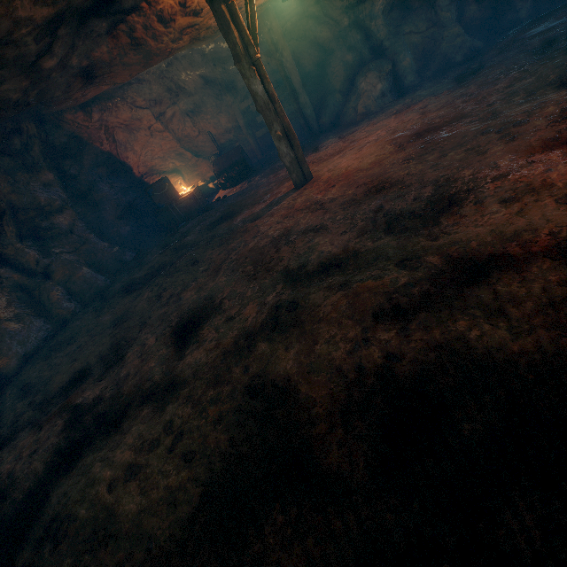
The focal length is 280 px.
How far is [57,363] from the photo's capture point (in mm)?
6297

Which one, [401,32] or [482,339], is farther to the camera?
[401,32]

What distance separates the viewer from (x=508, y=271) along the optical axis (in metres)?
2.62

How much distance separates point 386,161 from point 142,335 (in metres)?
5.92

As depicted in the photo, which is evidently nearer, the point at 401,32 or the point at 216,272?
the point at 216,272

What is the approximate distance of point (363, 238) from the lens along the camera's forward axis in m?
4.15

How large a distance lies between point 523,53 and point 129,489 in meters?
11.4

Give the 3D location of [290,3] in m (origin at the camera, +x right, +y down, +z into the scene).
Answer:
(0.24, -9.92, 10.06)

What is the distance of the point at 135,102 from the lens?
471 inches

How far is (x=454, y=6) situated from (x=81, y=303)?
52.8 feet

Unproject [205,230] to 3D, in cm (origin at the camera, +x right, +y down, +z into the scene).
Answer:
(-248, -167, 897)

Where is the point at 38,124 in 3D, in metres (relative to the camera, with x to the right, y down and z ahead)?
(-8.10, -5.26, 9.38)

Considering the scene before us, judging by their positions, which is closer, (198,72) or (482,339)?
(482,339)

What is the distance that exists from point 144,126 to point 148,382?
1329cm

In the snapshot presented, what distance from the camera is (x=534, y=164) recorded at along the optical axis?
3.49 metres

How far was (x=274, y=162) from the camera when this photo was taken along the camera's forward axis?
11.6m

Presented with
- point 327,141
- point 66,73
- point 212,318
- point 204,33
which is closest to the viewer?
point 212,318

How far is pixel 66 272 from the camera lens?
8.91 metres

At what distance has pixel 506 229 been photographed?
9.80ft

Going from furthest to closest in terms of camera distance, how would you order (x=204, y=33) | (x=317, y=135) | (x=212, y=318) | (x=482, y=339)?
(x=317, y=135) > (x=204, y=33) > (x=212, y=318) > (x=482, y=339)

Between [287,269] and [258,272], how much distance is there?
624mm

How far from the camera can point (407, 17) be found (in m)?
10.4

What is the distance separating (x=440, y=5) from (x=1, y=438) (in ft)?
53.5
